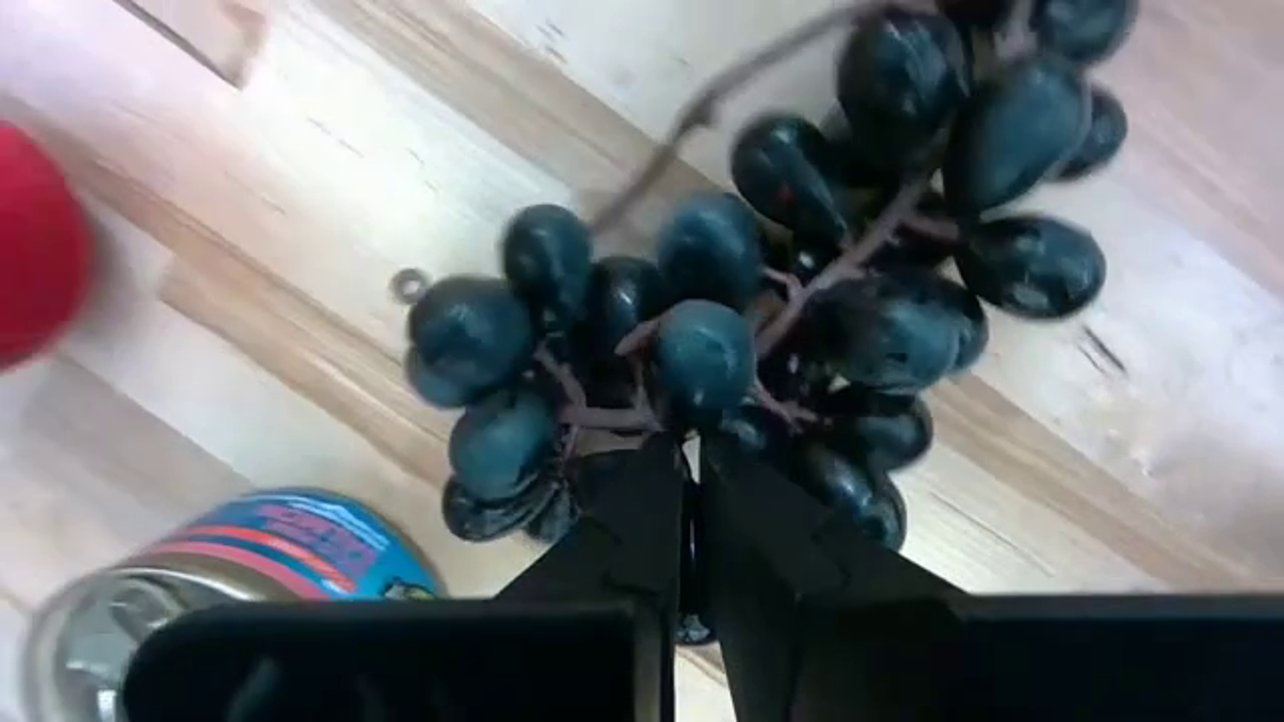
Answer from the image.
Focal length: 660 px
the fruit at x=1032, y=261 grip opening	2.0 cm
